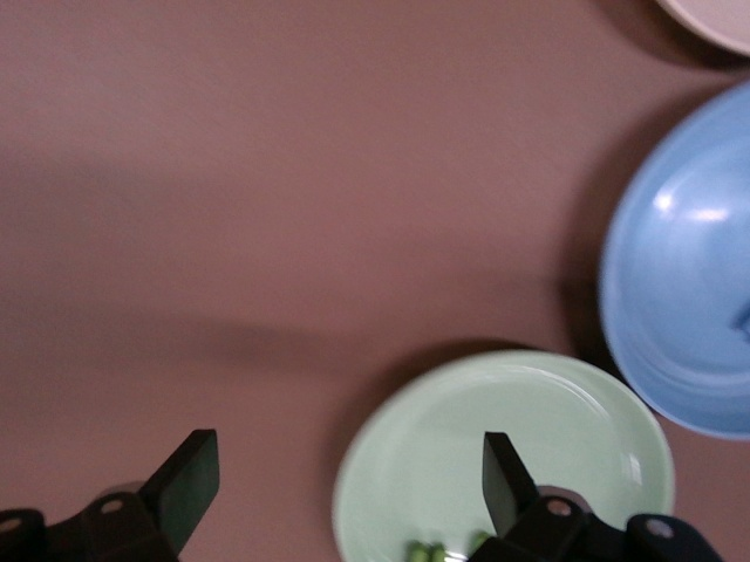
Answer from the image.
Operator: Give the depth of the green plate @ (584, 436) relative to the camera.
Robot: Approx. 27.7 centimetres
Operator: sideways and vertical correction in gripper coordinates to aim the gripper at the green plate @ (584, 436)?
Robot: 13.6 centimetres right and 4.0 centimetres down
